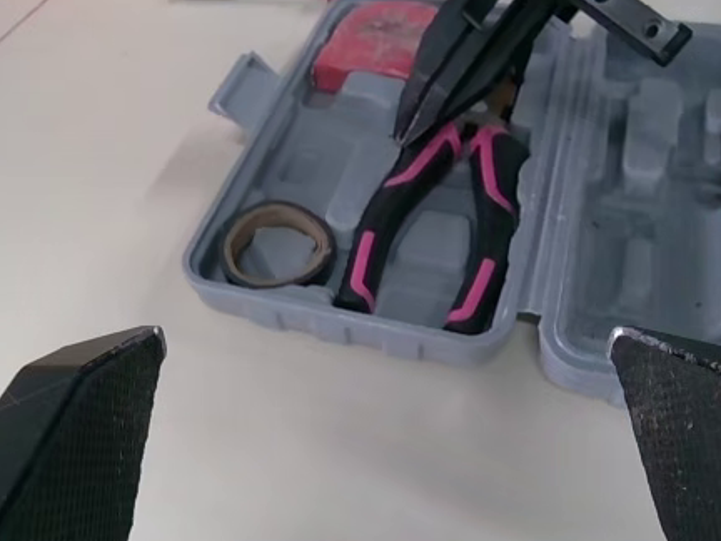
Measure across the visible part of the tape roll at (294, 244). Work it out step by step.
True size ≈ 4.3 cm
Endpoints: (222, 244), (334, 244)
Apparent size = 334 - 222 = 112 px
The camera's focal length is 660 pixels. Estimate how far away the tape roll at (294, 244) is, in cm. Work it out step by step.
Depth = focal length · true size / apparent size = 660 · 4.3 / 112 = 25.3 cm
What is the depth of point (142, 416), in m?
0.092
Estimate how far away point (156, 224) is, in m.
0.276
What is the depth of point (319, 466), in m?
0.209
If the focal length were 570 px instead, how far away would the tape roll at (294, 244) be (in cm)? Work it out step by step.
Depth = focal length · true size / apparent size = 570 · 4.3 / 112 = 21.9 cm
